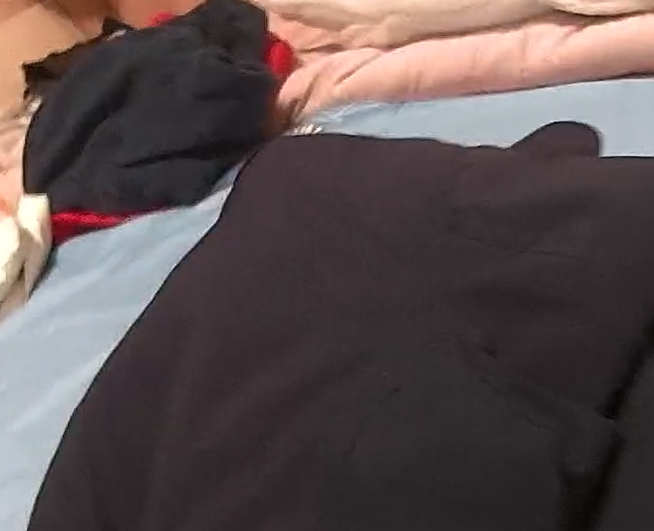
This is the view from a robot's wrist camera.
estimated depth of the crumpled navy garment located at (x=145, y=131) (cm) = 63.8
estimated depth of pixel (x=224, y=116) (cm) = 60.7
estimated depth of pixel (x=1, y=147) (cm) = 98.6
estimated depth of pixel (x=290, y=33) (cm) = 77.7
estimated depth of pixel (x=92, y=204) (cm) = 68.1
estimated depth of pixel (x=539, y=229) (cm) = 19.2
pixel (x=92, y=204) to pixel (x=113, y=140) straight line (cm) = 7.9
